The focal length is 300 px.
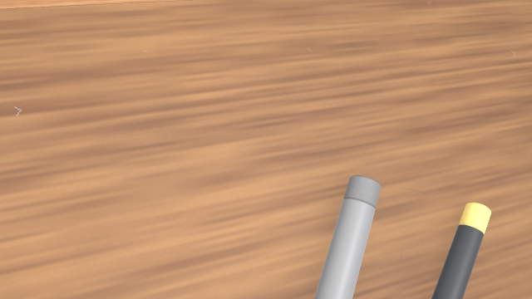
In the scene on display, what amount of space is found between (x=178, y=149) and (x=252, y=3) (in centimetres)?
9.7

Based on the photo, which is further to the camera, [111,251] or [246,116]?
[246,116]

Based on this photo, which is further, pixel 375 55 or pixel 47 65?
pixel 375 55

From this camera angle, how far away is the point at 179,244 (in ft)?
0.440

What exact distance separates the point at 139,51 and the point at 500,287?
0.744 ft

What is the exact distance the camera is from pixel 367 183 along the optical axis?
5.59 inches

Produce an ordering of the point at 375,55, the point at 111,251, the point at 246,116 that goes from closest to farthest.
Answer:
the point at 111,251 < the point at 246,116 < the point at 375,55

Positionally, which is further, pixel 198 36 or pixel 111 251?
pixel 198 36

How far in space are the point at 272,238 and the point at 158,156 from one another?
0.068 m

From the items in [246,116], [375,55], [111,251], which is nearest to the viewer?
[111,251]

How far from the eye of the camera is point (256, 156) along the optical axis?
15.1 centimetres

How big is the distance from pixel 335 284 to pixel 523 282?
0.116 m

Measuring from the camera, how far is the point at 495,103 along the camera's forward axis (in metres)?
0.189

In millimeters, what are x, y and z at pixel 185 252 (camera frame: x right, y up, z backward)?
(-36, -47, -134)

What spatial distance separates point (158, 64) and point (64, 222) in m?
0.086

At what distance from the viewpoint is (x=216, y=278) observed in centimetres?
13.4

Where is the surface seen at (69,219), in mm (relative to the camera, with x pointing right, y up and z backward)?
(-85, -30, -129)

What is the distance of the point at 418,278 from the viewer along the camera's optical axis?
0.151 m

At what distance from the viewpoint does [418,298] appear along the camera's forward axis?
148 mm

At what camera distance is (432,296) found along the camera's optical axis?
0.480 ft

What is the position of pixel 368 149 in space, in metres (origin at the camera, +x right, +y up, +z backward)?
(0.056, 0.000, -0.164)

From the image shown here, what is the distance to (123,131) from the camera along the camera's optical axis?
0.466 feet

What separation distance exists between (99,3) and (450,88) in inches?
40.07
